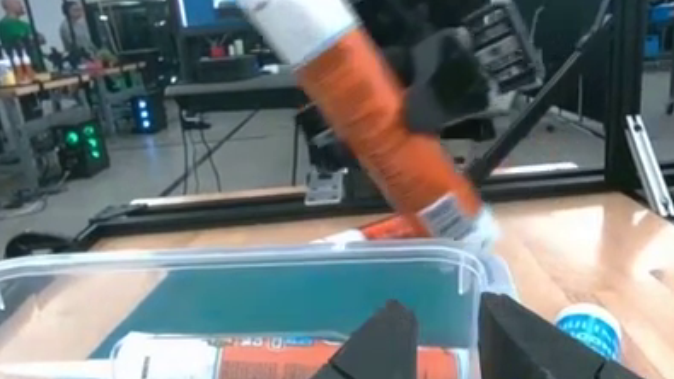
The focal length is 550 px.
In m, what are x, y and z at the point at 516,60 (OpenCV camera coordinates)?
(0.119, -0.085, 0.360)

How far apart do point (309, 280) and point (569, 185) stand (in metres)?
0.640

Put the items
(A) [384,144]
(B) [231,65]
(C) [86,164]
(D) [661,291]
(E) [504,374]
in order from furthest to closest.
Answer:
(C) [86,164]
(B) [231,65]
(D) [661,291]
(A) [384,144]
(E) [504,374]

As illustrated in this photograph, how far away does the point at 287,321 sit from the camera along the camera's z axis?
10.45 inches

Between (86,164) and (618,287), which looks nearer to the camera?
(618,287)

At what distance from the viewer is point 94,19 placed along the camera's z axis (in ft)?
16.386

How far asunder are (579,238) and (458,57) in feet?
1.265

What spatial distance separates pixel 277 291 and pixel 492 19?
0.223 m

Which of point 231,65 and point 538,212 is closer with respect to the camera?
point 538,212

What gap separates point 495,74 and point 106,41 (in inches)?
206.58

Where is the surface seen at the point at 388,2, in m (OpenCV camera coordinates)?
(0.035, -0.124, 0.372)

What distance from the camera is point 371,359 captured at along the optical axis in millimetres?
75

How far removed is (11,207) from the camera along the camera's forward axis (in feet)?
12.561

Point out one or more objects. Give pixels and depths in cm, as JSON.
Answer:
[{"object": "blue floor", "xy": [255, 303], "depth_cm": 26.6}]

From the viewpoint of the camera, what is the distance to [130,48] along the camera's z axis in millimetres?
5091

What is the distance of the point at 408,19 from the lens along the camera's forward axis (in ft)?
1.241

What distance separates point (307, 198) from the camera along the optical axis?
0.806 meters

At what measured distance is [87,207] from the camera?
3.700 metres
